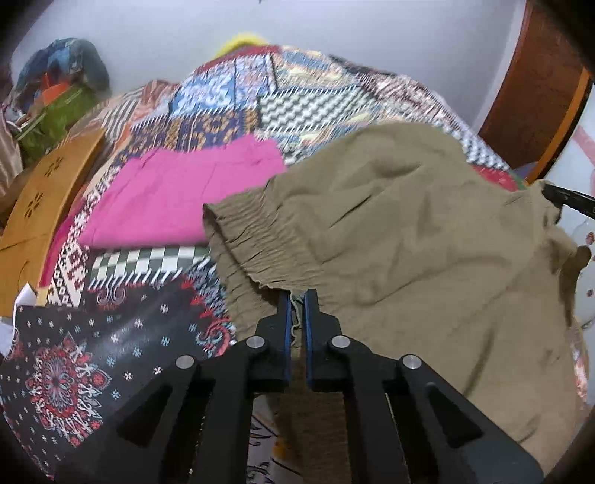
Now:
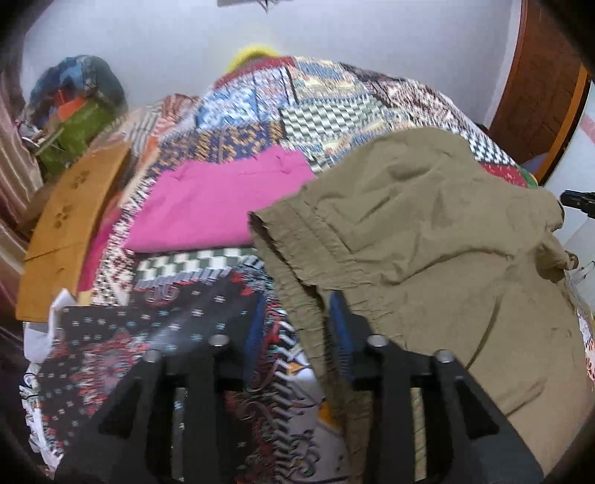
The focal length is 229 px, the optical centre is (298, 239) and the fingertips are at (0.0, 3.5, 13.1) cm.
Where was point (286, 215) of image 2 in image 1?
[245, 211]
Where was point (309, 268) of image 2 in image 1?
[266, 275]
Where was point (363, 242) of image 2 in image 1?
[335, 249]
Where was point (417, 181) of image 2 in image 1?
[403, 180]
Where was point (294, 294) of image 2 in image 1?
[248, 310]
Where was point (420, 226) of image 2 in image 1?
[404, 233]
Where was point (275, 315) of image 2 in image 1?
[224, 332]
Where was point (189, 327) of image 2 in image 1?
[129, 340]
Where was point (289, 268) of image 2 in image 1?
[244, 274]
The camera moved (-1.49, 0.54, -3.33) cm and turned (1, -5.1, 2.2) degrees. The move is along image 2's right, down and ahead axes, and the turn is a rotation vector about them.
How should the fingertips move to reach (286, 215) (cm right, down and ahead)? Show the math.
Match in image 1: (245, 211)
Lens distortion: small
With the camera's turn undone = (245, 211) rotated by (-1, 5.1, -2.2) degrees = (265, 217)
Shift in x = 265 - 286 = -21 px
Pixels from centre = 265 - 298 = -33 px
Depth = (focal length · move right - pixels from centre · move ahead) / shift = (229 · (-1.49) - (-33) · (-3.33)) / (-21) = (-341.21 - 109.89) / (-21) = -451.1 / (-21) = 21.5 cm
Right of the camera = (x - centre x) · depth / focal length = (286 - 298) · 21.5 / 229 = -1.1 cm
Down from the camera = (y - centre y) · depth / focal length = (215 - 239) · 21.5 / 229 = -2.3 cm
From the fingertips = (right, down, depth) - fingertips = (-1.1, -2.3, 21.5) - (0.0, 3.5, 13.1) = (-1.1, -5.8, 8.4) cm
Would the fingertips close on that exact spot? no
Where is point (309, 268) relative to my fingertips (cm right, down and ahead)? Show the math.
Match in image 1: (266, 275)
Lens distortion: small
With the camera's turn undone = (266, 275) rotated by (-1, 5.1, -2.2) degrees = (288, 280)
Shift in x = 288 - 309 = -21 px
Pixels from centre = 288 - 298 = -10 px
Depth = (focal length · move right - pixels from centre · move ahead) / shift = (229 · (-1.49) - (-10) · (-3.33)) / (-21) = (-341.21 - 33.3) / (-21) = -374.51 / (-21) = 17.8 cm
Right of the camera = (x - centre x) · depth / focal length = (309 - 298) · 17.8 / 229 = 0.9 cm
Down from the camera = (y - centre y) · depth / focal length = (268 - 239) · 17.8 / 229 = 2.3 cm
From the fingertips = (right, down, depth) - fingertips = (0.9, 2.3, 17.8) - (0.0, 3.5, 13.1) = (0.9, -1.2, 4.7) cm
Would the fingertips close on that exact spot? no
